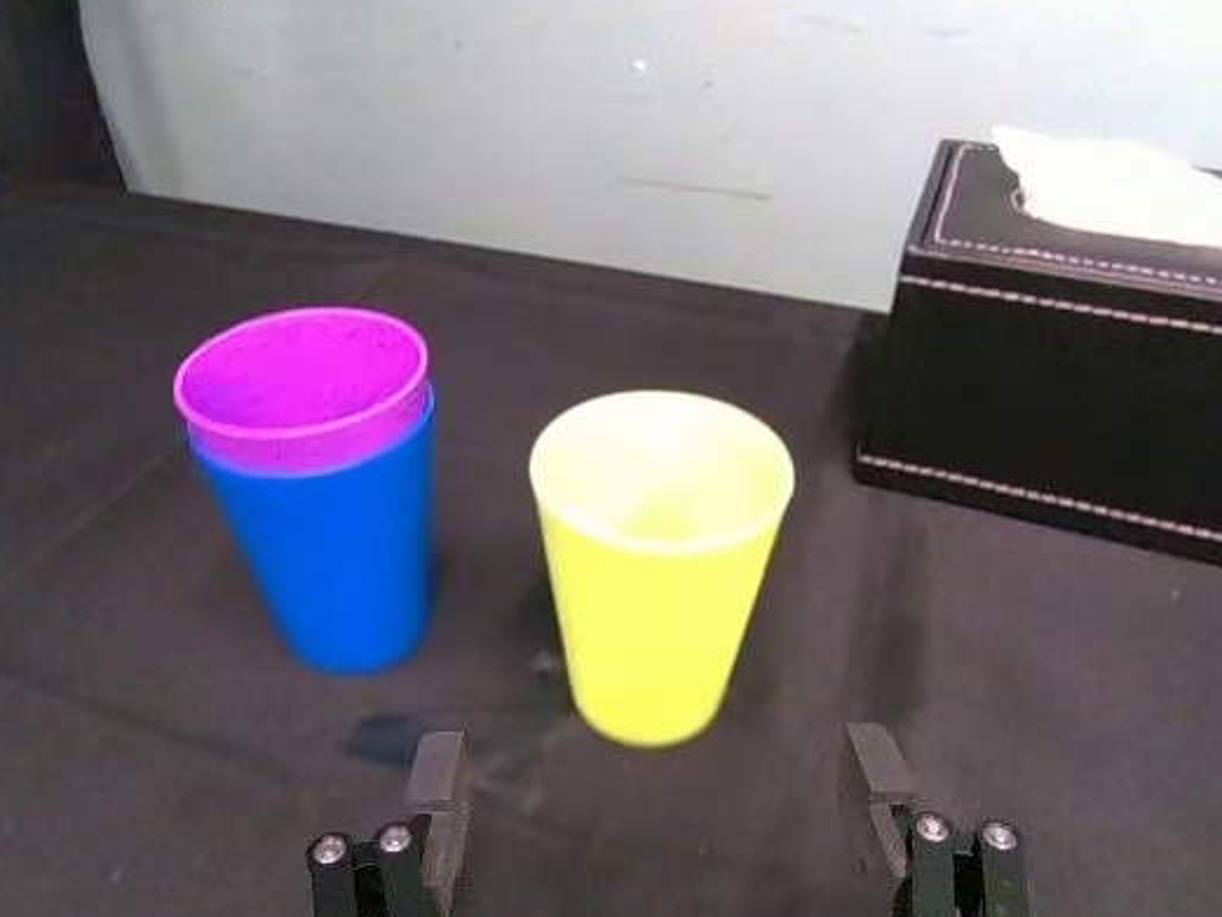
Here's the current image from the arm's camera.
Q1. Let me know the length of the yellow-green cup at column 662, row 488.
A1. 9.2 centimetres

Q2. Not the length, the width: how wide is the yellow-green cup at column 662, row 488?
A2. 5.3 centimetres

